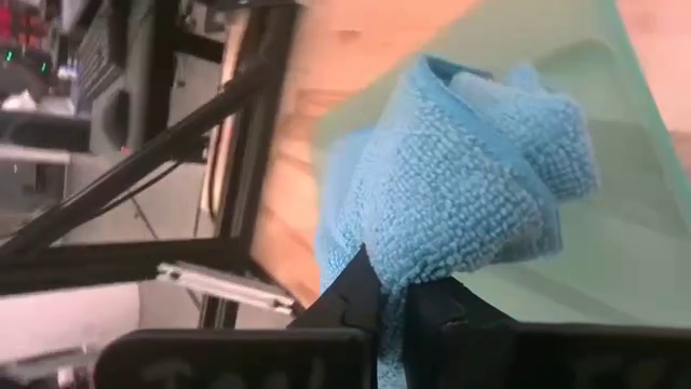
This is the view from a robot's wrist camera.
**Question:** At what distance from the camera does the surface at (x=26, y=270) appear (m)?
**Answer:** It's about 0.304m away.

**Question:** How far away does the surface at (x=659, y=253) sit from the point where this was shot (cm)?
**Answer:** Looks like 16.3cm.

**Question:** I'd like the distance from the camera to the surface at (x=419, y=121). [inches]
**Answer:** 3.6in, roughly.

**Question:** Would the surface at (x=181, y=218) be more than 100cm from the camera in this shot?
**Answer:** yes

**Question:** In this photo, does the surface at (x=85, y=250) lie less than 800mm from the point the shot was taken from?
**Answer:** yes

